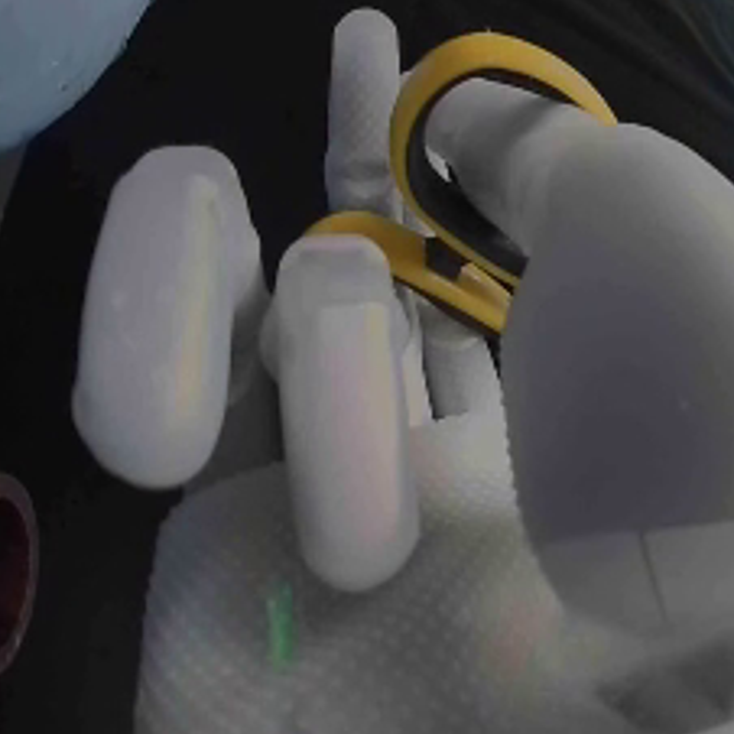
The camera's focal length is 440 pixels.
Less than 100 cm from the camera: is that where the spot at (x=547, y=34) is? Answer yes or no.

yes

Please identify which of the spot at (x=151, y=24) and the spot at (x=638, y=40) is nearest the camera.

The spot at (x=151, y=24) is closest.

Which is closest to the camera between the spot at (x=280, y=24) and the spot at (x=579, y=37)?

The spot at (x=280, y=24) sits closer.

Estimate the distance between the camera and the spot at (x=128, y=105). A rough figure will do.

Approximately 58 cm.

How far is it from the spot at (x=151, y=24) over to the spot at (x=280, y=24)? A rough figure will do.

Looks like 22 cm.

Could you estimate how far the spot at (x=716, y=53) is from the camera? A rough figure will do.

Close to 90 cm.

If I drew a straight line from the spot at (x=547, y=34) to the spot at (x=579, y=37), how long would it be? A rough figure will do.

They're about 10 cm apart.

